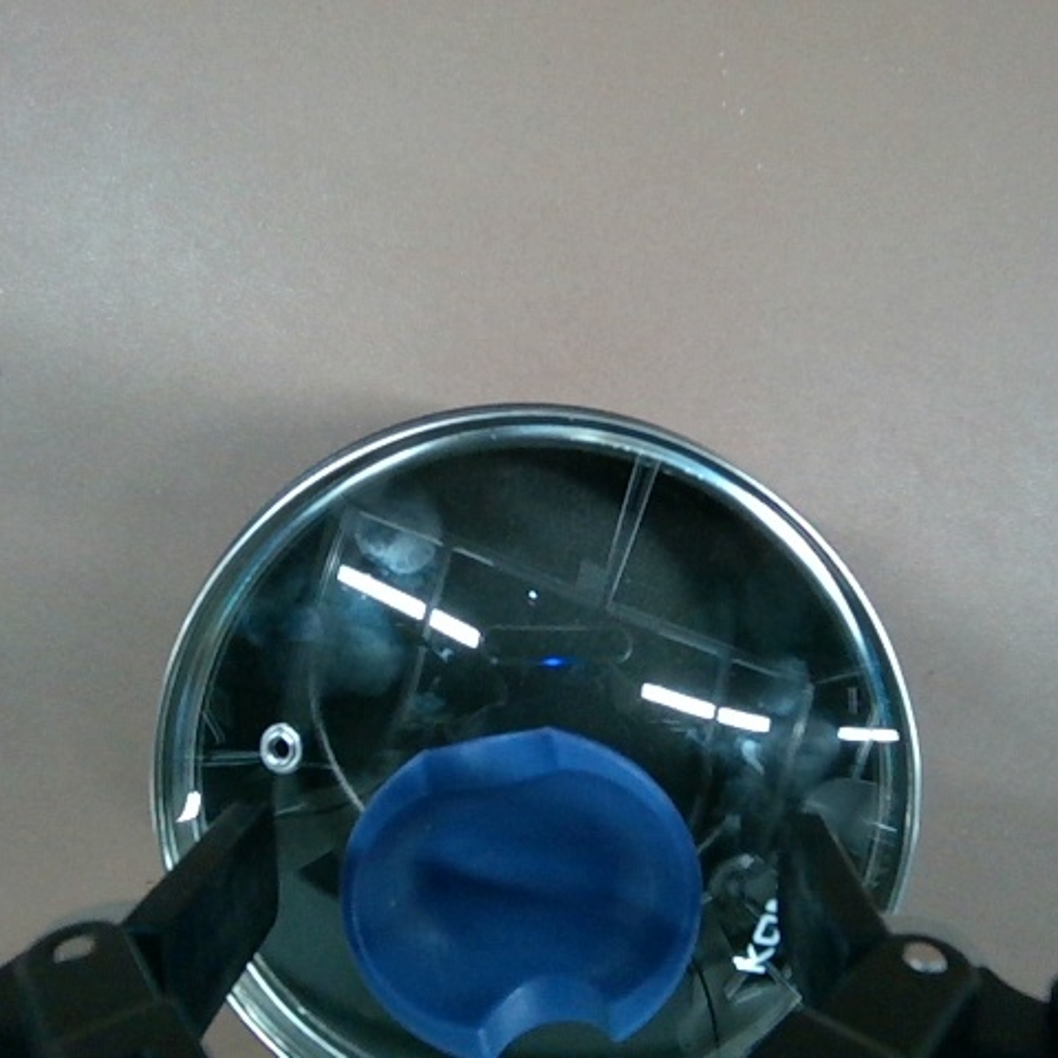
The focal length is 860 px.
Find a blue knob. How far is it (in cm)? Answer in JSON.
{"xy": [523, 891], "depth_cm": 14.4}
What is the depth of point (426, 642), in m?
0.219
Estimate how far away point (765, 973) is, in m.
0.222
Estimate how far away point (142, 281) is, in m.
0.266
